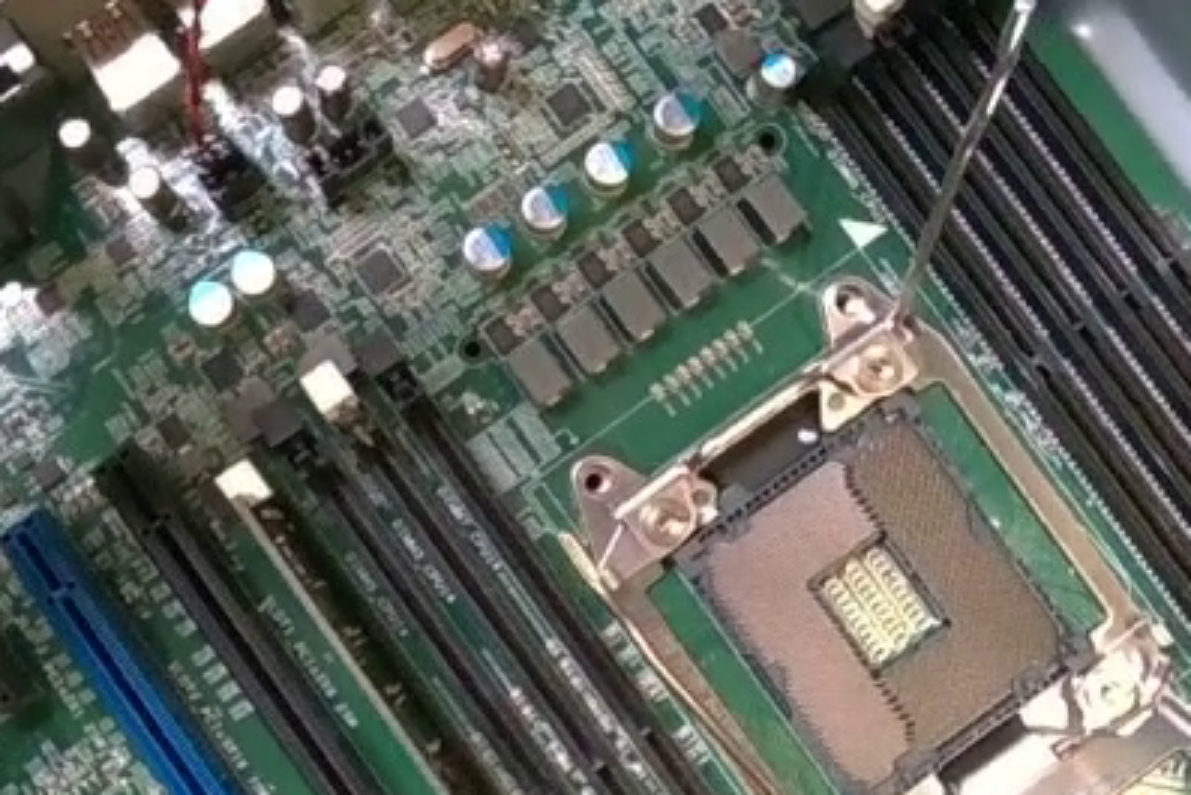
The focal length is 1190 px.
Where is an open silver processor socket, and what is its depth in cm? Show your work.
Pixel: (883, 619)
Edge pixels: (708, 734), (1050, 480)
Size in pixels = √((1050 − 708)² + (734 − 480)²) = 426 px
Real size ≈ 7.8 cm
Distance = focal length × real size / size in pixels = 1190 × 7.8 / 426 = 21.8 cm
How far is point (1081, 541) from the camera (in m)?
0.212
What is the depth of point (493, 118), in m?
0.217
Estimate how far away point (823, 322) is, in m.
0.215
